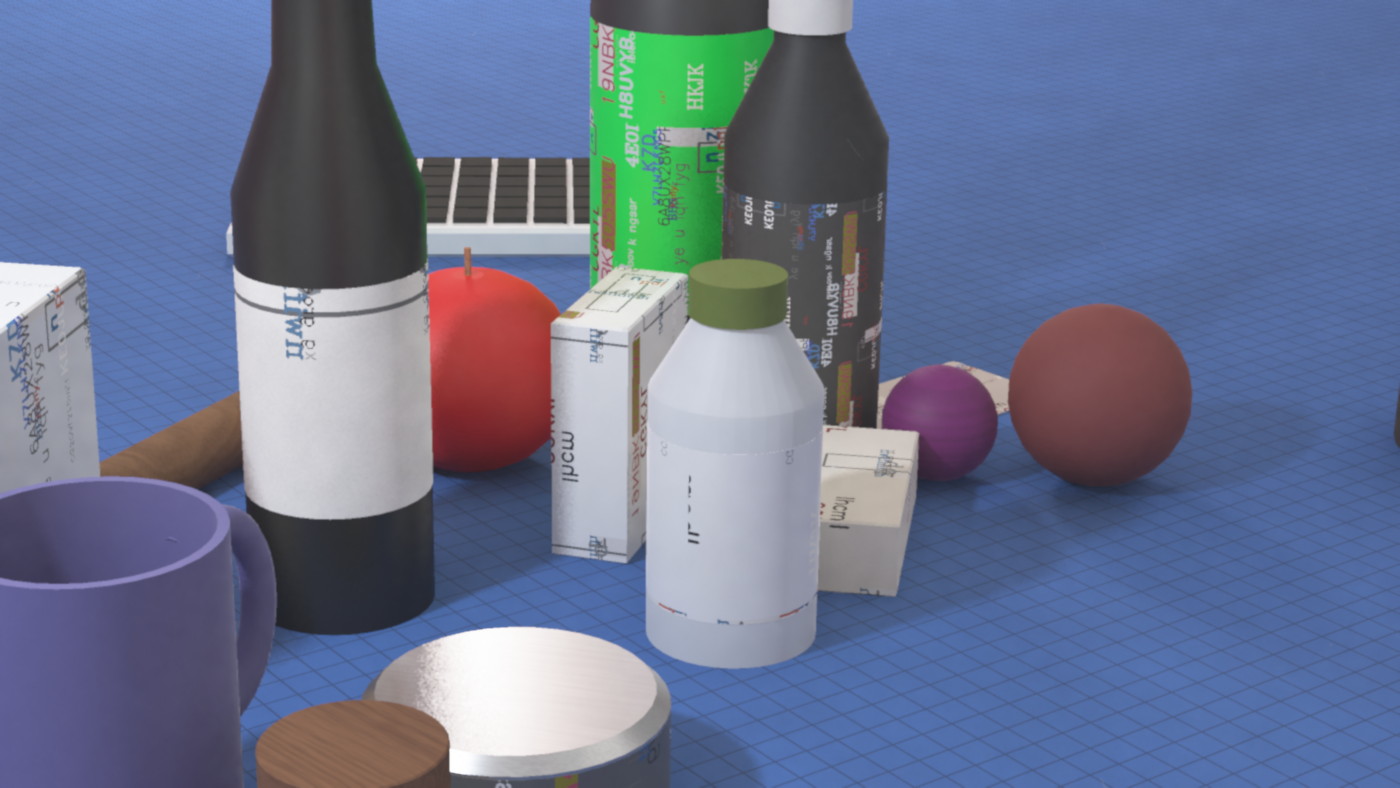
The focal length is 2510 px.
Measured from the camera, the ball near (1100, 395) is 88 centimeters away.
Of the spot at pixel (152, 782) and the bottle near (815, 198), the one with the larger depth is the bottle near (815, 198).
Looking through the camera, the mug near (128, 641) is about 61 centimeters away.
